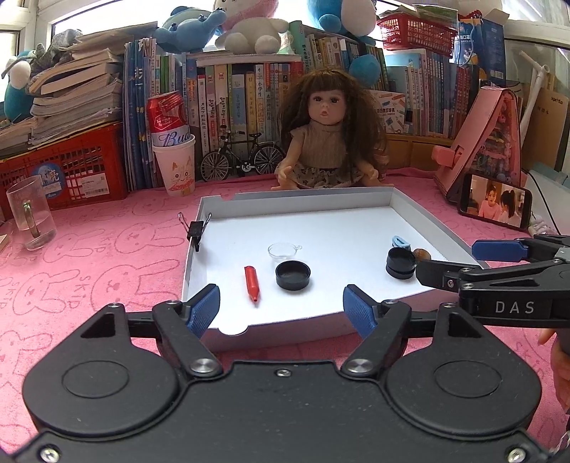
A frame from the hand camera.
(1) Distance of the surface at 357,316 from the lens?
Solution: 11.6 centimeters.
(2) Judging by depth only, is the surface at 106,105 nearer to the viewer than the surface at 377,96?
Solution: Yes.
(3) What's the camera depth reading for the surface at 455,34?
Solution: 47.8 centimeters.
